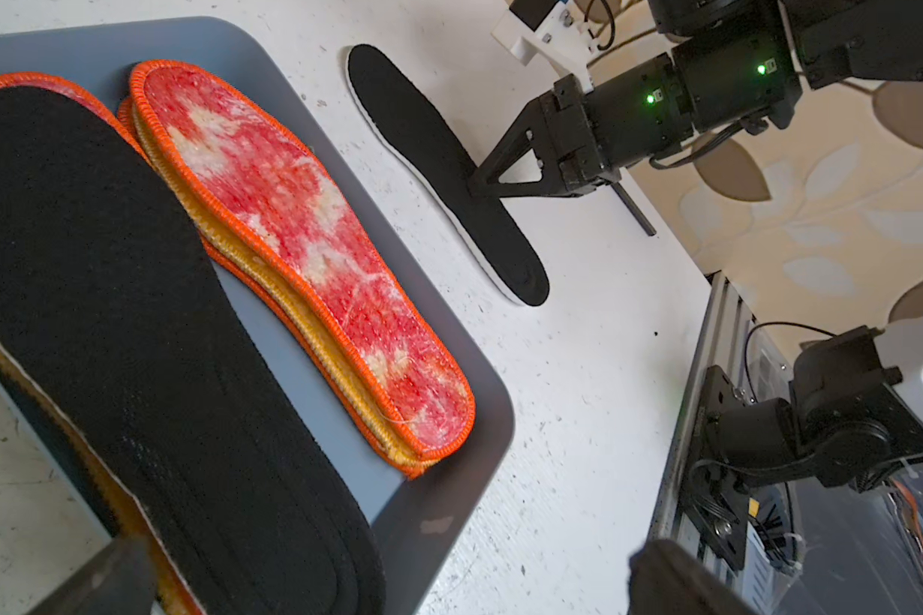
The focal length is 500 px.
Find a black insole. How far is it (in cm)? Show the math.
Position in the image: (89, 273)
Endpoints: (92, 447), (245, 331)
Span in the image = sqrt((245 - 92)^2 + (447 - 331)^2) = 192 px
Real span ≈ 6.6 cm
Distance = focal length * real span / span in the image = 500 * 6.6 / 192 = 17.2 cm
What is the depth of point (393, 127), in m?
0.39
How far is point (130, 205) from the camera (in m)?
0.20
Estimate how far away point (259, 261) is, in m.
0.24
